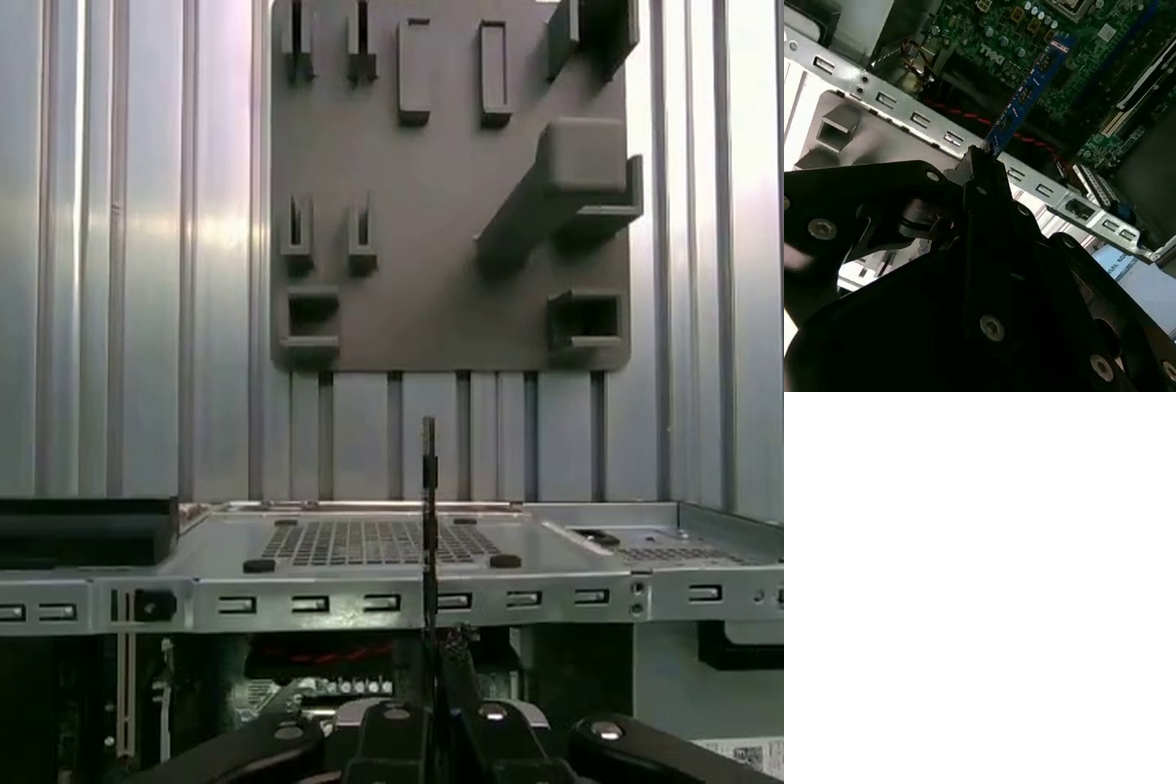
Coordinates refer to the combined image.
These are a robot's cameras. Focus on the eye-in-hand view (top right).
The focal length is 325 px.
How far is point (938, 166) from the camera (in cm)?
38.5
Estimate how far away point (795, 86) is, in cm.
35.1
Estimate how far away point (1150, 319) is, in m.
0.099
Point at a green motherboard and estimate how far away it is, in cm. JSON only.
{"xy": [1042, 33], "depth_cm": 29.9}
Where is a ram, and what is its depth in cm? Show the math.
Location: (1026, 93)
Opposite edges: (991, 147), (1067, 34)
Apparent size = sqrt((1067 - 991)^2 + (147 - 34)^2) = 136 px
True size: about 6.2 cm
Distance = focal length * true size / apparent size = 325 * 6.2 / 136 = 14.8 cm
